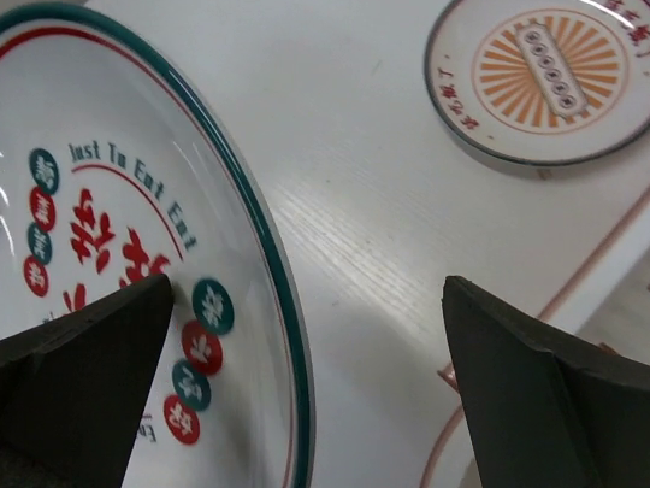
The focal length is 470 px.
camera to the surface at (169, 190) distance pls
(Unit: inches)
5.4 inches.
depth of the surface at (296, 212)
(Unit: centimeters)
42.9 centimeters.
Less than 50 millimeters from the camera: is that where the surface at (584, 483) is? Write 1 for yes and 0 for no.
0
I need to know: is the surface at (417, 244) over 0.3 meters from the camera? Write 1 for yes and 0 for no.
1
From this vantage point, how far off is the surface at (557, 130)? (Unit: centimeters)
38.5 centimeters.
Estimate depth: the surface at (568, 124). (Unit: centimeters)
38.5 centimeters.
